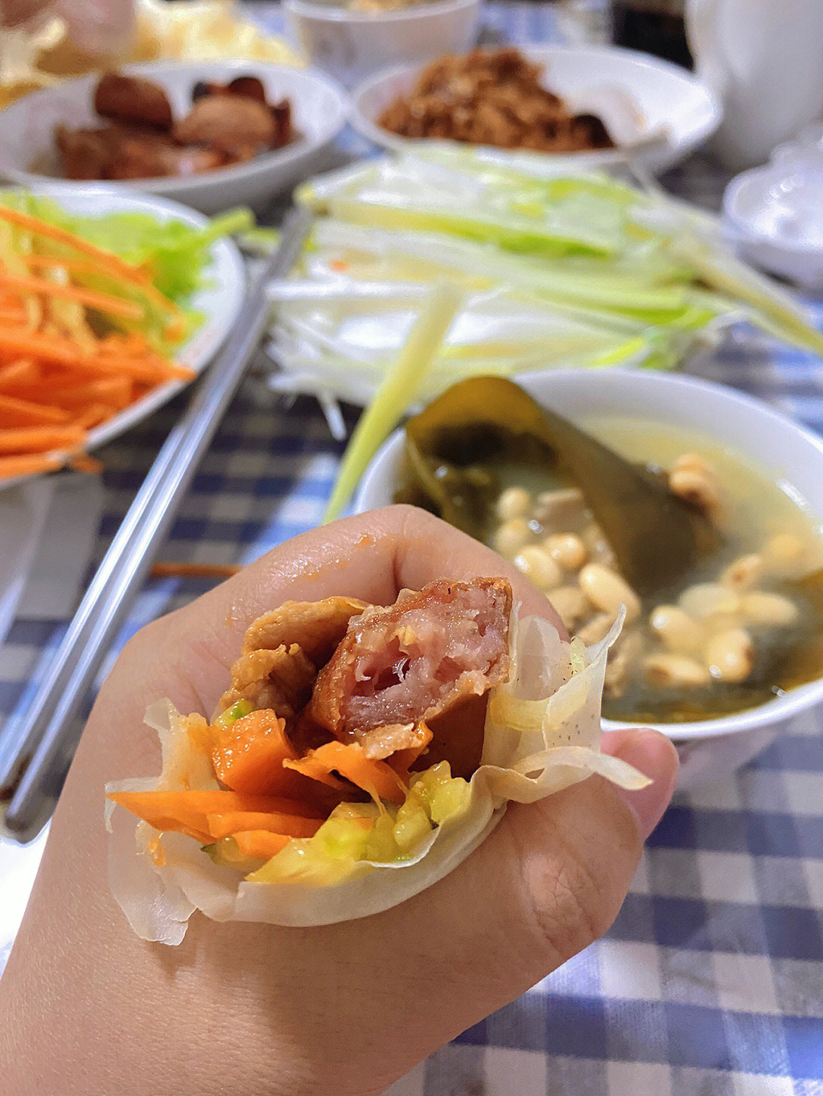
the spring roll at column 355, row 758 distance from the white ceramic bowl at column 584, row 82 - 0.487 meters.
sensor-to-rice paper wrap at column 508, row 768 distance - 0.136 meters.
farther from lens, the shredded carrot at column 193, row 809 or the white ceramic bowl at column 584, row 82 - The white ceramic bowl.
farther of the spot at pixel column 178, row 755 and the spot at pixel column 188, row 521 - The spot at pixel column 188, row 521.
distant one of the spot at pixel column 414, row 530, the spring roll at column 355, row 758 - The spot at pixel column 414, row 530.
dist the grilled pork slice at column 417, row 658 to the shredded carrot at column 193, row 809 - 0.034 meters.
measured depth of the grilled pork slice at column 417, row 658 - 0.133 meters.
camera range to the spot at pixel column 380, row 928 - 0.136 meters.
